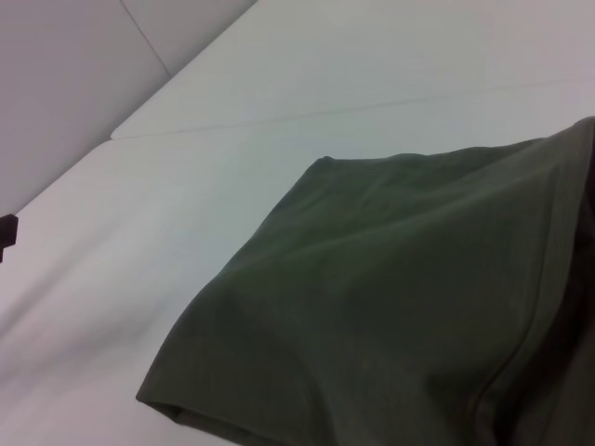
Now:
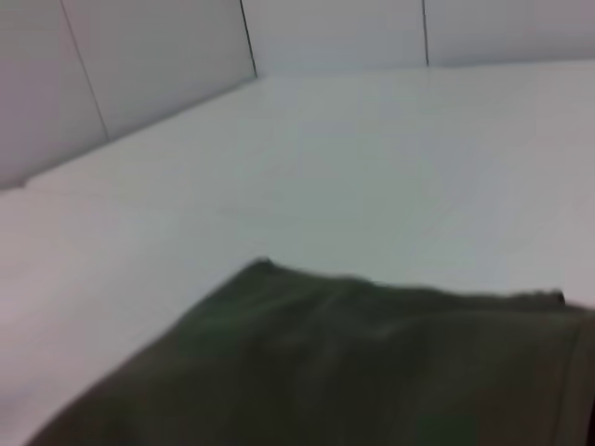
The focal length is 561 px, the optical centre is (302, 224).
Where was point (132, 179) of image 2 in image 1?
[199, 110]
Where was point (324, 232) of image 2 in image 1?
[377, 120]
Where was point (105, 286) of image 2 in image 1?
[198, 215]
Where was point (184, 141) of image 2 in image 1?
[236, 59]
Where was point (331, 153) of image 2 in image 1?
[375, 34]
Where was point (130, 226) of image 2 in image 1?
[206, 156]
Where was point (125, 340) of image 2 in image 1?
[224, 257]
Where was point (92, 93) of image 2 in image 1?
[142, 35]
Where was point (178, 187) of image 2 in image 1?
[240, 107]
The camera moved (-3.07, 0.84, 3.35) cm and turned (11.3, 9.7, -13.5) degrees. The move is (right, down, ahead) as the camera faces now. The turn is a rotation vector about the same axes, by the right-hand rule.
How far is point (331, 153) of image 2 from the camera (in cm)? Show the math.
Same point in image 1: (375, 34)
Lens distortion: small
Without the rotation = (375, 34) rotated by (-11.3, -9.7, 13.5) degrees = (306, 162)
Shift in x = 306 − 331 = -25 px
Pixels from centre = 306 − 302 = 4 px
Depth = (focal length × move right − pixels from centre × move ahead) / shift = (561 × (-3.07) − 4 × 3.35) / (-25) = (-1722.27 − 13.4) / (-25) = -1735.67 / (-25) = 69.4 cm
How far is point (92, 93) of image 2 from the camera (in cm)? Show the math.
Same point in image 1: (142, 35)
Lens distortion: small
Without the rotation = (142, 35) rotated by (-11.3, -9.7, 13.5) degrees = (83, 101)
Shift in x = 83 − 92 = -9 px, too small to triangulate
Depth ≈ 94.2 cm
